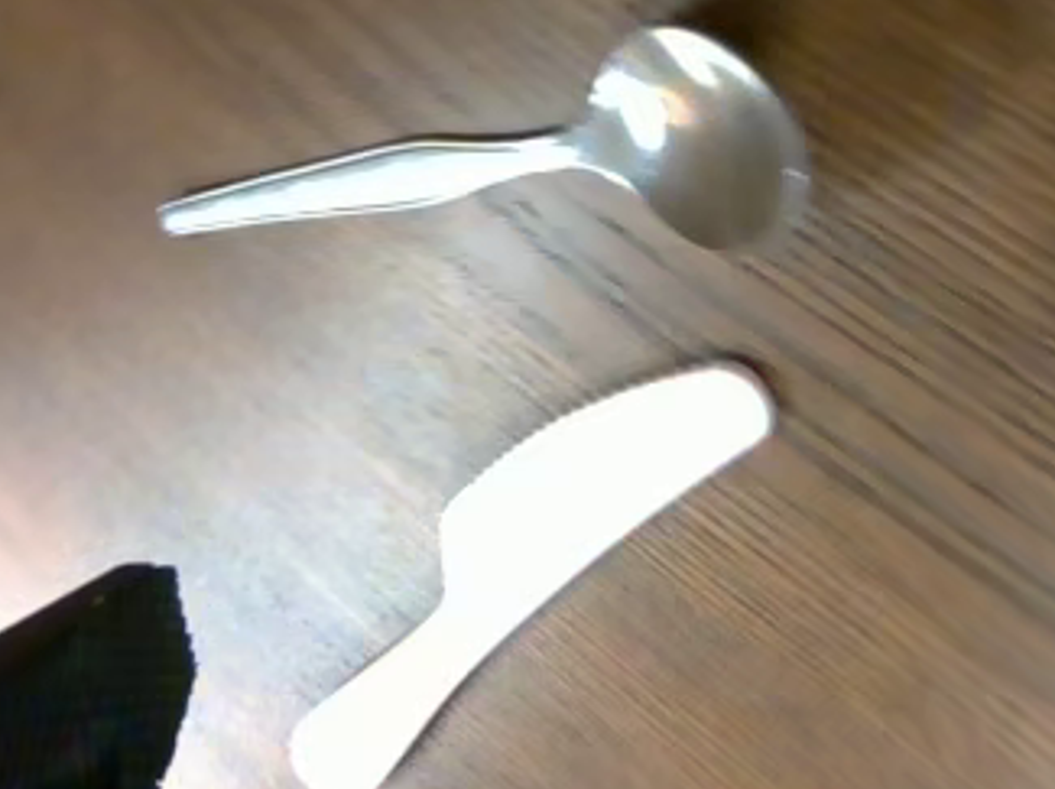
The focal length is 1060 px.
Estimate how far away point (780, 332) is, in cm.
13.5
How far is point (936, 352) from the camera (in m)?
0.125
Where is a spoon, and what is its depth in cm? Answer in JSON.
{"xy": [650, 144], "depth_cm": 12.4}
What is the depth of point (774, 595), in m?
0.153
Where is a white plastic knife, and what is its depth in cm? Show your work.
Position in the image: (579, 485)
Edge pixels: (455, 496), (547, 598)
Size in pixels = sqrt((547 - 455)^2 + (598 - 496)^2) = 137 px
Actual size ≈ 2.3 cm
Distance from the camera = focal length * actual size / size in pixels = 1060 * 2.3 / 137 = 17.8 cm
